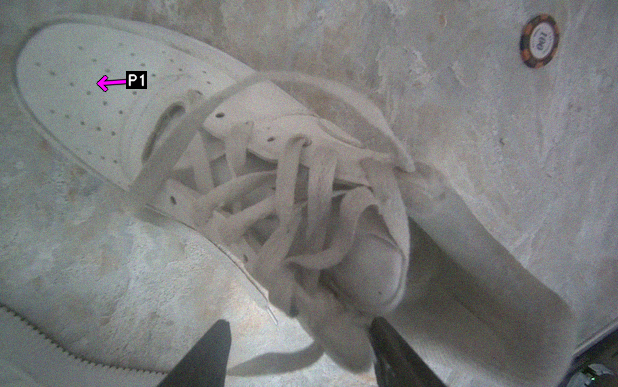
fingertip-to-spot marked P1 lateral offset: left 4.2 inches
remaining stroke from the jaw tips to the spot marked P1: 2.7 inches
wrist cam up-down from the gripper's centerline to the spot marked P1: up 3.5 inches
